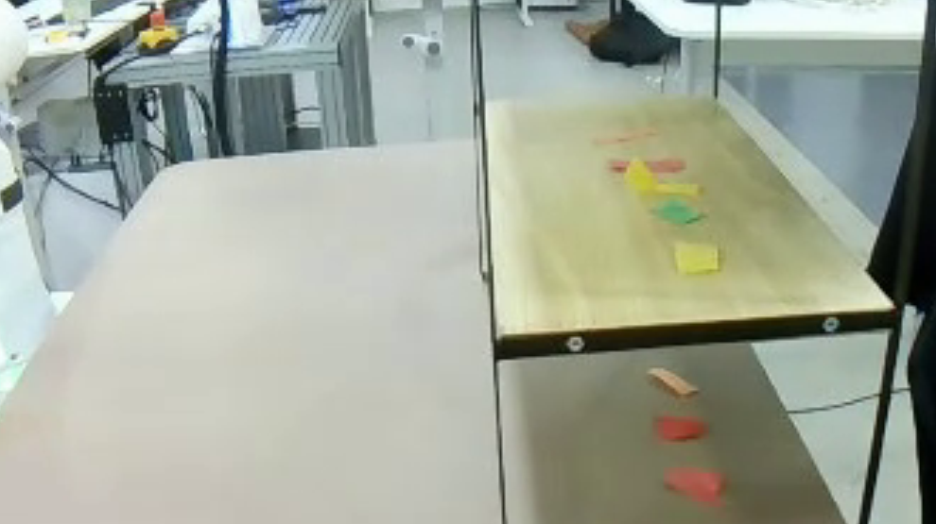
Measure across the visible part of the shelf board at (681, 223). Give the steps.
Physical size ≈ 19.0 cm
Edges: (492, 231), (815, 218)
Size in pixels = √((815 - 492)² + (231 - 218)²) = 323 px
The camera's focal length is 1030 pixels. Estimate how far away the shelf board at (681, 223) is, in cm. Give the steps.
Depth = focal length × physical size / size in pixels = 1030 × 19.0 / 323 = 60.6 cm
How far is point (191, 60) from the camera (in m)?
2.266
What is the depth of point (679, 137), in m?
0.725
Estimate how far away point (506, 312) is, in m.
0.514
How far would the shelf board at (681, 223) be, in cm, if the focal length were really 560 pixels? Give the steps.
Depth = focal length × physical size / size in pixels = 560 × 19.0 / 323 = 32.9 cm
